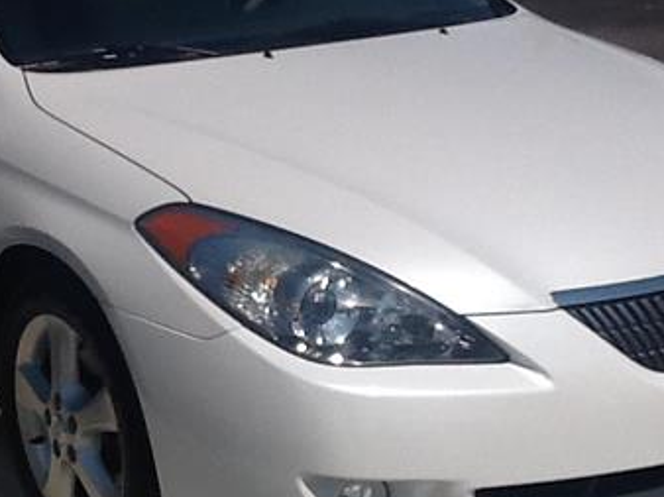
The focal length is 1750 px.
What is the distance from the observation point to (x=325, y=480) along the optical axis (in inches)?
130

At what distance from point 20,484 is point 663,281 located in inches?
69.0

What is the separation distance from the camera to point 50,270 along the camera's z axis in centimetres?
383

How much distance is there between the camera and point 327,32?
4637mm

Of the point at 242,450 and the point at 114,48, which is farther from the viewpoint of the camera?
the point at 114,48

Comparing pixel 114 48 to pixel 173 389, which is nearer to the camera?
pixel 173 389

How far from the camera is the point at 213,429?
11.0ft

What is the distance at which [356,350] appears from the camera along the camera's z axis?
3291mm

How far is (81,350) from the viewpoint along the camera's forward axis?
12.4ft

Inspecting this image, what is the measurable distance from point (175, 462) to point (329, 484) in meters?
0.35

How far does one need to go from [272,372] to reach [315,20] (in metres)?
1.66

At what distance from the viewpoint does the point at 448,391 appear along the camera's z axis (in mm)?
3250

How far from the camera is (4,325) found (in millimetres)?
4026

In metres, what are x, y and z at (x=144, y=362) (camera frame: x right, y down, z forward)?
(-0.37, 0.23, 3.48)

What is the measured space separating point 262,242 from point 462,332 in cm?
44

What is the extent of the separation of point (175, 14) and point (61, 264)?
39.6 inches

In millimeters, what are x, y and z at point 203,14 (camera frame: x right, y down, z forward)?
(-337, -612, 4573)

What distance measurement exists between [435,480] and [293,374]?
1.09 feet

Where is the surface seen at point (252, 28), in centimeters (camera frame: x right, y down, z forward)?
(-21, -58, 458)

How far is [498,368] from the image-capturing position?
10.8 feet
